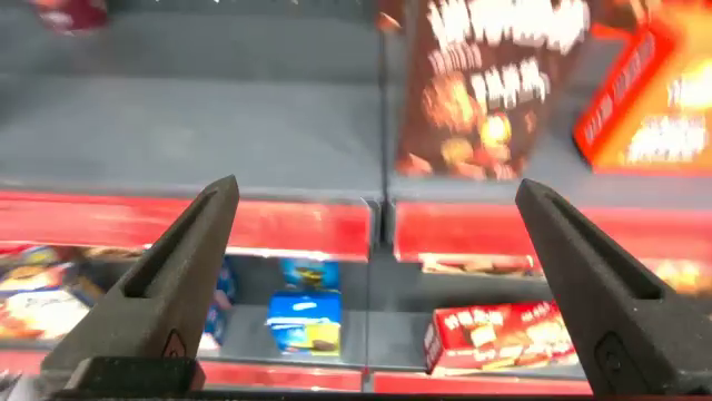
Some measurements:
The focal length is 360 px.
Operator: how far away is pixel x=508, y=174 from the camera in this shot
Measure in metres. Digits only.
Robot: 0.256
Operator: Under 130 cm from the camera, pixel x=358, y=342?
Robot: yes
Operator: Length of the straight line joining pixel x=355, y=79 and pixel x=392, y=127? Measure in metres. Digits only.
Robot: 0.080
